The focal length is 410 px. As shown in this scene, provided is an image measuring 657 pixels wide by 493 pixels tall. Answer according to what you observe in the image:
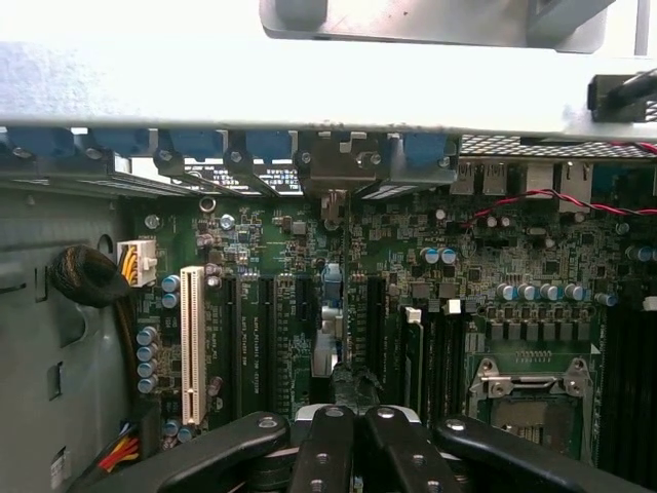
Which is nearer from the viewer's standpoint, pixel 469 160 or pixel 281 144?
pixel 281 144

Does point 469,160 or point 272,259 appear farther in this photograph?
point 272,259

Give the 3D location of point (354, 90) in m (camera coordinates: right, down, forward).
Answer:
(0.005, -0.031, 0.077)

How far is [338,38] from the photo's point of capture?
0.238m

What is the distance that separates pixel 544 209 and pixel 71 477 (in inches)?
10.94

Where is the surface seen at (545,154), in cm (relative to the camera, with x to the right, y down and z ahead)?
(10.4, -4.6, 19.2)

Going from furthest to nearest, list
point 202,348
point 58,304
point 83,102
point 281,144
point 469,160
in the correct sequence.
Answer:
point 202,348 → point 469,160 → point 58,304 → point 281,144 → point 83,102

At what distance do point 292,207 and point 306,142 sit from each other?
0.112 metres

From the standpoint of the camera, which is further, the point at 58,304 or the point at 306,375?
the point at 306,375

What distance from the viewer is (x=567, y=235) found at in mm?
234

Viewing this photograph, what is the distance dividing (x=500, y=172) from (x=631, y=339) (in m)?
0.133

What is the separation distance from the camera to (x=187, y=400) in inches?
8.68

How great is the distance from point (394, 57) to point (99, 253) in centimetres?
17.0

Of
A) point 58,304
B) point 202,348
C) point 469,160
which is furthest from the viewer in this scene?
point 202,348

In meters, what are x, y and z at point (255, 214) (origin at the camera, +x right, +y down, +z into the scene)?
(-0.041, -0.021, 0.227)

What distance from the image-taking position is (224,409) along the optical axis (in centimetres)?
23.3

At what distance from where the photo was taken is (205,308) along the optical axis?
22.8 cm

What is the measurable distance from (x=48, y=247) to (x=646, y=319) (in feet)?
1.036

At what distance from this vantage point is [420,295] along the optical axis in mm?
230

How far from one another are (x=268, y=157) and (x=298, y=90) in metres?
0.038

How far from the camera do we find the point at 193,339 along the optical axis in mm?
221

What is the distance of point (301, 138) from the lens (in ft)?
0.380

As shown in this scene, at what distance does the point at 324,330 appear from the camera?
6.96 inches
